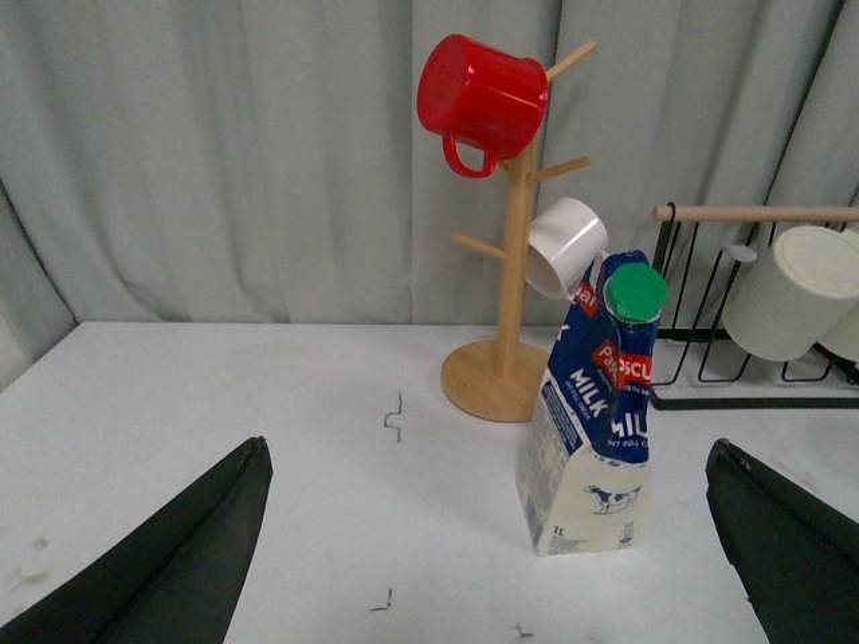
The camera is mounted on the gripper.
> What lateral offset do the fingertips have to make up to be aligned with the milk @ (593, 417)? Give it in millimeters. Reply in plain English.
Seen from the wrist camera, the milk @ (593, 417) is offset from the fingertips by 90 millimeters right.
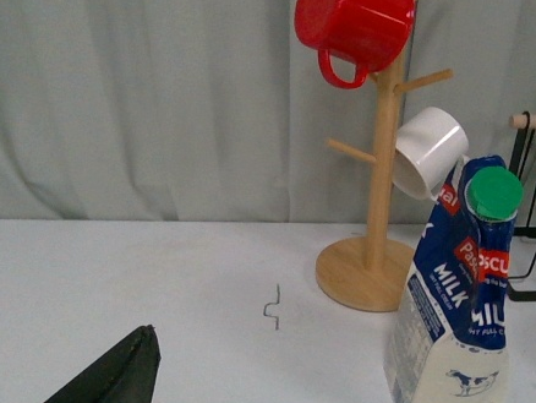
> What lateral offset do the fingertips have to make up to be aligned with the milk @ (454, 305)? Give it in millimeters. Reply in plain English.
Seen from the wrist camera, the milk @ (454, 305) is offset from the fingertips by 92 millimeters right.
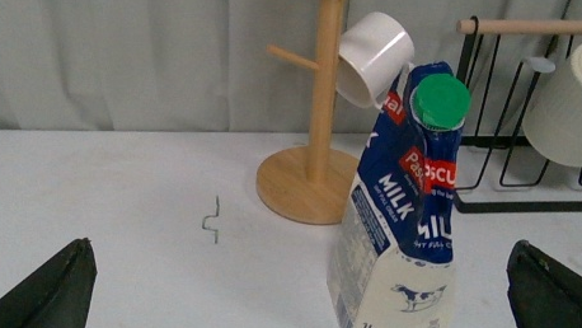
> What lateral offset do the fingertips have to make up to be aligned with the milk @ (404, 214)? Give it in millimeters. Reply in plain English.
Seen from the wrist camera, the milk @ (404, 214) is offset from the fingertips by 93 millimeters right.
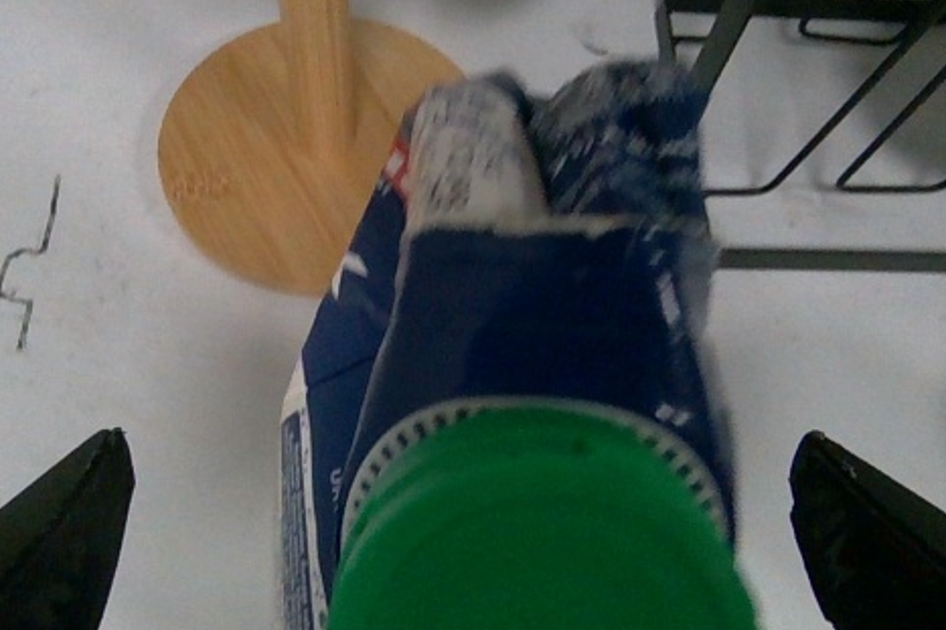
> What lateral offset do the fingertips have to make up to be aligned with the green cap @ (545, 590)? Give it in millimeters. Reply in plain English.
Seen from the wrist camera, the green cap @ (545, 590) is offset from the fingertips by 2 millimeters right.
